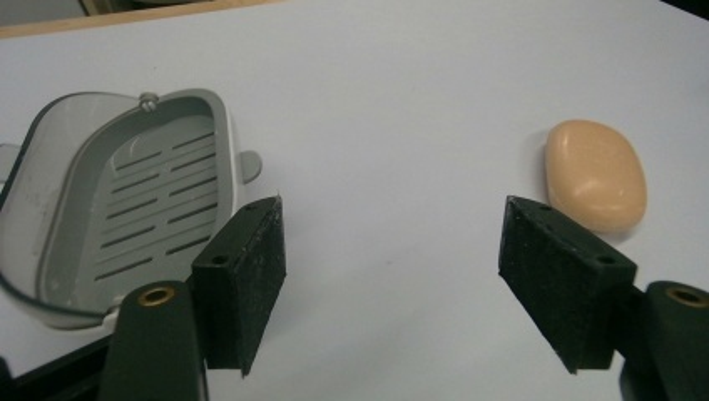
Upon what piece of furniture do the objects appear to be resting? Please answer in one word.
Table
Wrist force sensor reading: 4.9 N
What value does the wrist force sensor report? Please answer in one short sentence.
The wrist force sensor reports 4.9 N.
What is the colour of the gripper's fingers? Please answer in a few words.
Black or very dark
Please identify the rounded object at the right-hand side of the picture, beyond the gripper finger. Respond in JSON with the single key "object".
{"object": "bar of soap"}
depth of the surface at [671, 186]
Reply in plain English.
It's about 25 centimetres away.
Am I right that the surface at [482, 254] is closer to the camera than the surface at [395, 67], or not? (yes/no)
Yes.
